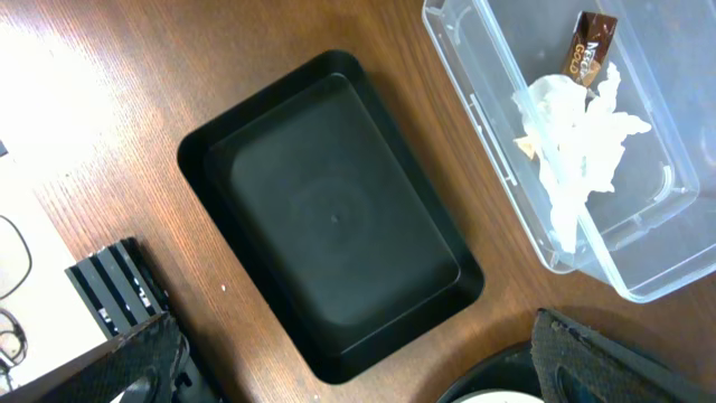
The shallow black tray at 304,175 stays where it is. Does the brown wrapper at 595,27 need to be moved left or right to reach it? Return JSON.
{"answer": "left"}

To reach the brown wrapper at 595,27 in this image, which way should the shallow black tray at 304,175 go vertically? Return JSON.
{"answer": "up"}

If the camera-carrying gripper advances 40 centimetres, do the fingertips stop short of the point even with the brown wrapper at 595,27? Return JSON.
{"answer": false}

